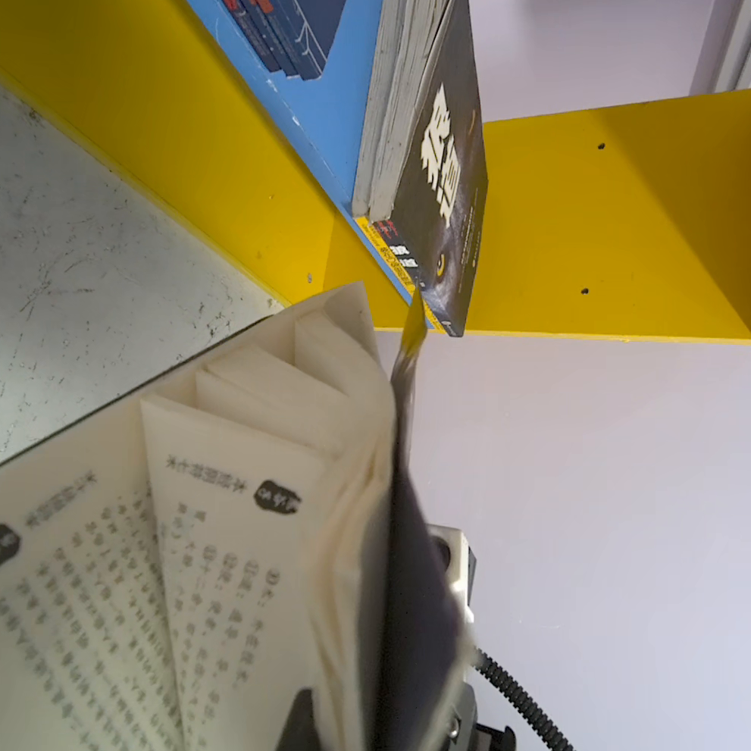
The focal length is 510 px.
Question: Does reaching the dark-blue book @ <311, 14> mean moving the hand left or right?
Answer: left

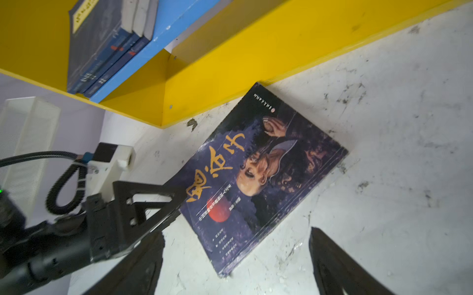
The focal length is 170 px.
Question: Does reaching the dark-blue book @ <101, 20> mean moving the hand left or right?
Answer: left

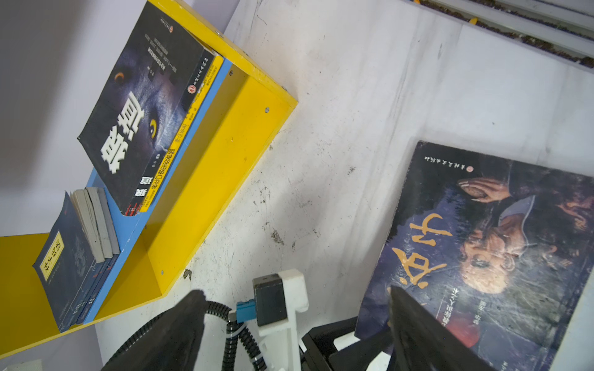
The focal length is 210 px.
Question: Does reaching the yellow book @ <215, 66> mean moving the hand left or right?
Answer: left

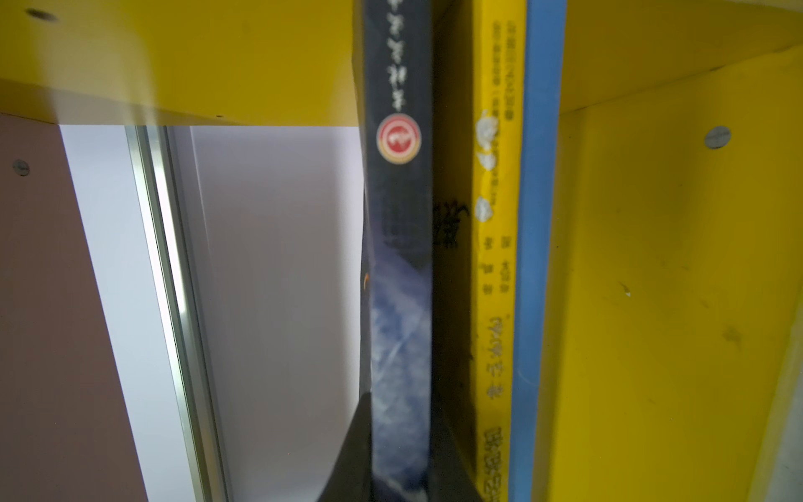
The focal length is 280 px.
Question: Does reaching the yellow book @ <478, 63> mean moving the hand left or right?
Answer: right

